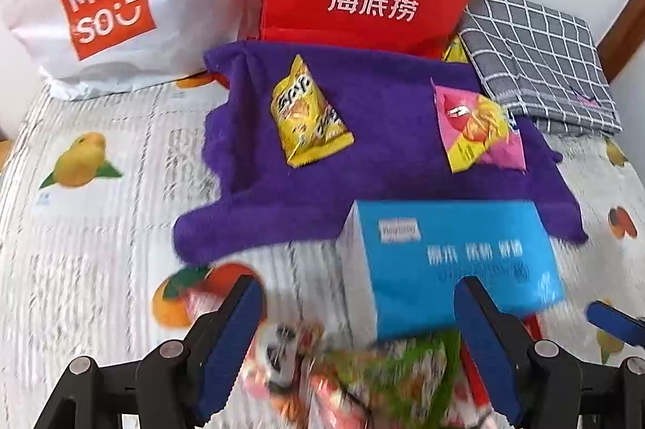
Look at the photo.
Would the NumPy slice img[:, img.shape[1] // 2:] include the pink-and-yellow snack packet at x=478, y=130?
Yes.
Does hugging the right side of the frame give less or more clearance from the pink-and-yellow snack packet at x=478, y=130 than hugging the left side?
Less.
